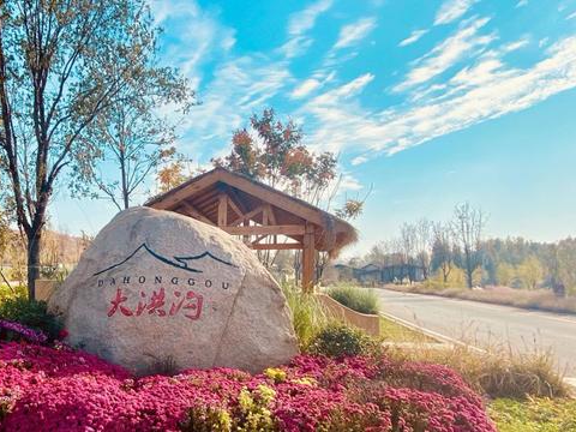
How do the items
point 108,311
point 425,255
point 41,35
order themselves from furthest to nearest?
point 425,255 → point 41,35 → point 108,311

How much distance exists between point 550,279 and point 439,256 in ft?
49.2

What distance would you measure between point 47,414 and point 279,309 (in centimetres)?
297

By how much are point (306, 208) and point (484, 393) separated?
5518mm

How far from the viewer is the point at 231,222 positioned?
15.1m

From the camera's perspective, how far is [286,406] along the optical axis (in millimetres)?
3402

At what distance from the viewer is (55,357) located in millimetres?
4553

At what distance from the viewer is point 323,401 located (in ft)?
11.7

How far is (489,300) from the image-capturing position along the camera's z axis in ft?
93.1

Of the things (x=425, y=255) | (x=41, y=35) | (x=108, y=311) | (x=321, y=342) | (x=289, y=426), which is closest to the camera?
(x=289, y=426)

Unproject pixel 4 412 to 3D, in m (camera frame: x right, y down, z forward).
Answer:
(-2.07, 1.43, 3.34)

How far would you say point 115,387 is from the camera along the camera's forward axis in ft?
12.3

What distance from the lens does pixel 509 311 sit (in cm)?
2090

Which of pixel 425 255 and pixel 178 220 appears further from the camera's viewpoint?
pixel 425 255

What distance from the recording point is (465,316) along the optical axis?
1825 centimetres

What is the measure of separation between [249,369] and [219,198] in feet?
24.3

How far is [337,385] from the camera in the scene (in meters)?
4.27

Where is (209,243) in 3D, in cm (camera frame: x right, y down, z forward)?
(-100, 34, 579)

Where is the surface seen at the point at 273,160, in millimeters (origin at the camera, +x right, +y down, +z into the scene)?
(-837, -3105, 25487)

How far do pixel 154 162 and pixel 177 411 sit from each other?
16.6 meters

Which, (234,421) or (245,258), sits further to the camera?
(245,258)

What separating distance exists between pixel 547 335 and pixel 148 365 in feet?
39.2

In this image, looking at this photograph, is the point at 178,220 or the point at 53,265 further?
the point at 53,265
